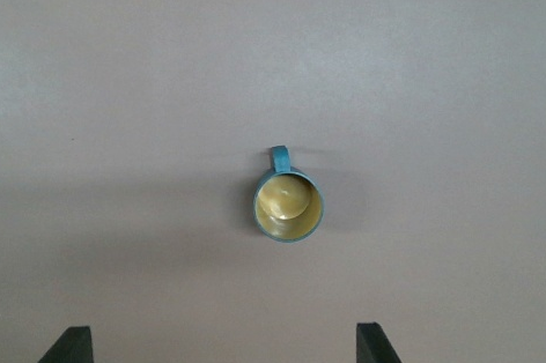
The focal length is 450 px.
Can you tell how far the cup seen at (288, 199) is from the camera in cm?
60.1 centimetres.

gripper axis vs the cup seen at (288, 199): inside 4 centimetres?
No.

